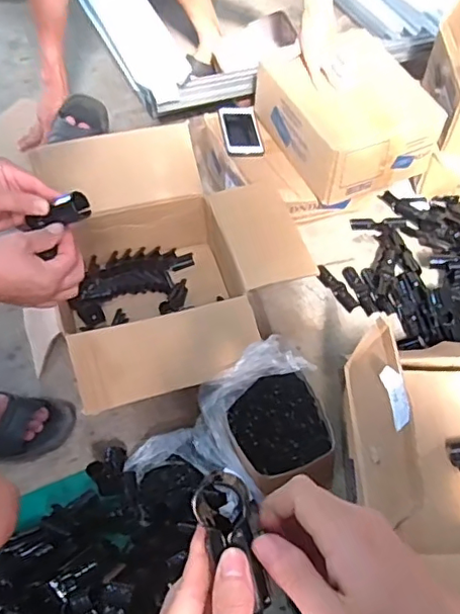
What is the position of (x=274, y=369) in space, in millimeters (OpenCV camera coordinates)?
(75, 106, 934)

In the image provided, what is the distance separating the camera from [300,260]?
3.435 feet

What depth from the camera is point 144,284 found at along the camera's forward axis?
1145mm

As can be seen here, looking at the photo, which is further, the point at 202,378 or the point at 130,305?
the point at 130,305

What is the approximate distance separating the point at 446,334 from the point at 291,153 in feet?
1.625

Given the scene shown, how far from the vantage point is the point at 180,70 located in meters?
1.376

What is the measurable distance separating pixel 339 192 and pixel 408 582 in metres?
0.945

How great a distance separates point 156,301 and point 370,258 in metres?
0.461

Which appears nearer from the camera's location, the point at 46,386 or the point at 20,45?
the point at 46,386

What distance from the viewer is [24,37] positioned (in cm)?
181.8

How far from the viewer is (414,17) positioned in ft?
5.205

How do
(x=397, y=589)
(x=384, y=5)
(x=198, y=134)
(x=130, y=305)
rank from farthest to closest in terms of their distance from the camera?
(x=384, y=5) → (x=198, y=134) → (x=130, y=305) → (x=397, y=589)

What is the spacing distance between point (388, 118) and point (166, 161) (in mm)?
442

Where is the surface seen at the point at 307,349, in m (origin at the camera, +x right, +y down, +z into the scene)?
(0.152, 0.085, 1.091)

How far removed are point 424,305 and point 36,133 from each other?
100.2 cm

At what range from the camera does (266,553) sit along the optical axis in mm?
316

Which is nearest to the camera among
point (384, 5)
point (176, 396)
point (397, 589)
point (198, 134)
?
point (397, 589)

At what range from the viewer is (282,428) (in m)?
0.924

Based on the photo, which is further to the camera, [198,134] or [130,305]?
[198,134]

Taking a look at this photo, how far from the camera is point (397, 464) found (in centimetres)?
69.0

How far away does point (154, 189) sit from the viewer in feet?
3.901

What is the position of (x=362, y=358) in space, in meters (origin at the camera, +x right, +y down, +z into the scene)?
(0.203, 0.080, 0.851)

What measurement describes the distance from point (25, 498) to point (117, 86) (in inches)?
46.13
